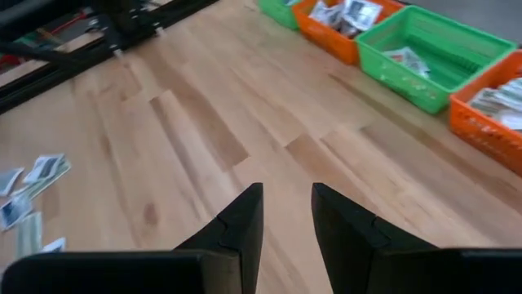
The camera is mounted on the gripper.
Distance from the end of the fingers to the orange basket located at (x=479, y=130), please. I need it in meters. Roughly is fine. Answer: About 0.28 m
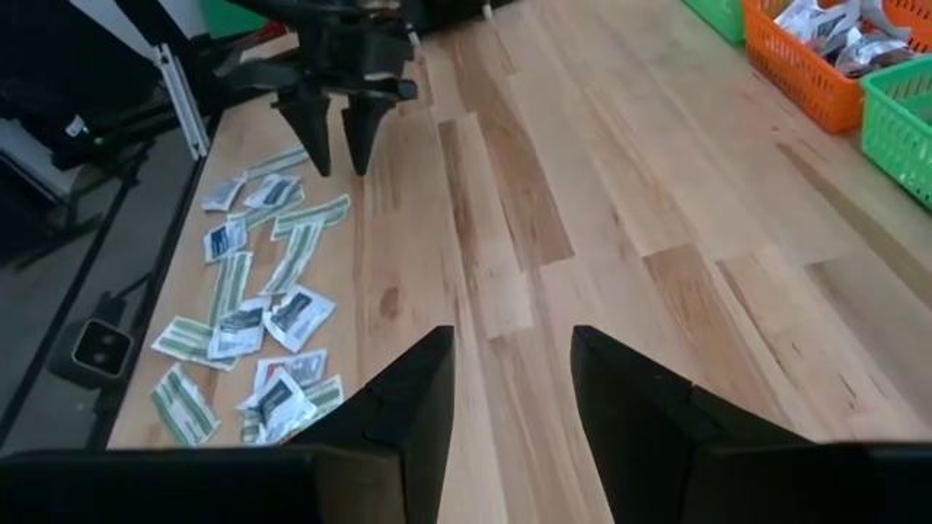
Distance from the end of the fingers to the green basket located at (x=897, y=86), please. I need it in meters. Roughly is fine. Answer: About 0.37 m
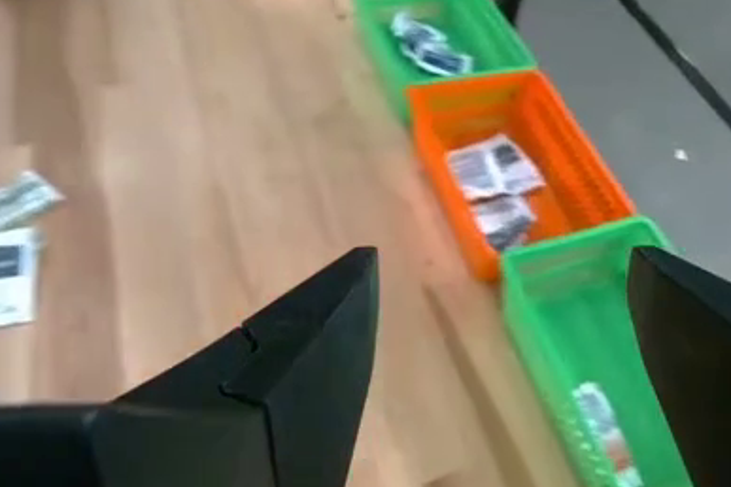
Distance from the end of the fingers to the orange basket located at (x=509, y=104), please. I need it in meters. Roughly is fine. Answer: About 0.39 m
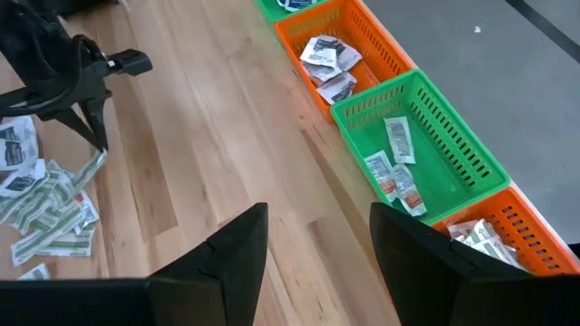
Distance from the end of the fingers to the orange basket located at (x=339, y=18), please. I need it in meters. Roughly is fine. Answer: About 0.37 m
